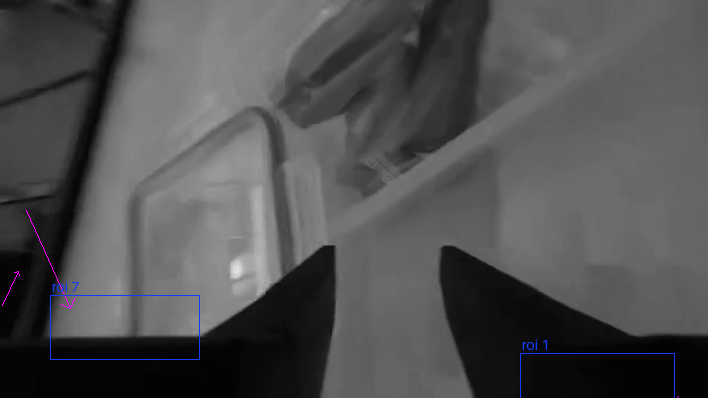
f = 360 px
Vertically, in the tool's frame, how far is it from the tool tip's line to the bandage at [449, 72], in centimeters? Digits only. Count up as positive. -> 5.5
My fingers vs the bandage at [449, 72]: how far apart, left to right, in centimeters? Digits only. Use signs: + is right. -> 4.7
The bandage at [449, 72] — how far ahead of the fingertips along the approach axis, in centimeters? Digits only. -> 13.7
